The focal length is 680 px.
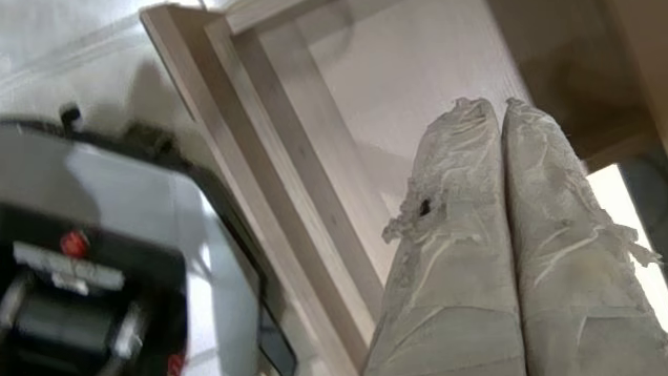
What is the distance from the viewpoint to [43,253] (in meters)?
0.89

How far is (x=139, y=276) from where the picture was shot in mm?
887

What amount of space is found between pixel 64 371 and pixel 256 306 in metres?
0.28

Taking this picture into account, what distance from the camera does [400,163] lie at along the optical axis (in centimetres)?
80.4

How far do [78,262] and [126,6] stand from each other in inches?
15.98

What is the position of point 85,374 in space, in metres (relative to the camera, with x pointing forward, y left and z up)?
(0.962, 0.320, -0.243)

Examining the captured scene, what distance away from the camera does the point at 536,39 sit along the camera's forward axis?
757mm

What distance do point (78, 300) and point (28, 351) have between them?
9.9 centimetres

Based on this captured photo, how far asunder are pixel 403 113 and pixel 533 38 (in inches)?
6.86

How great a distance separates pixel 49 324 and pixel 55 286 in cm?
6.5

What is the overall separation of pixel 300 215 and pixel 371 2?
0.26m

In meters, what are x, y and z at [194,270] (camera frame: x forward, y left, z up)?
(0.870, 0.164, -0.099)

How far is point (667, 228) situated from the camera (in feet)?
2.76

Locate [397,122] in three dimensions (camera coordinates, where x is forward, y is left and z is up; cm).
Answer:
(79.6, -7.7, 7.9)

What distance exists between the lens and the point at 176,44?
23.92 inches

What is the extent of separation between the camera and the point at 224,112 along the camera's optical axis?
2.083 ft

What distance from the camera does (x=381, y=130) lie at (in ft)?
2.63

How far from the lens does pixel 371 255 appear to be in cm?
80.5
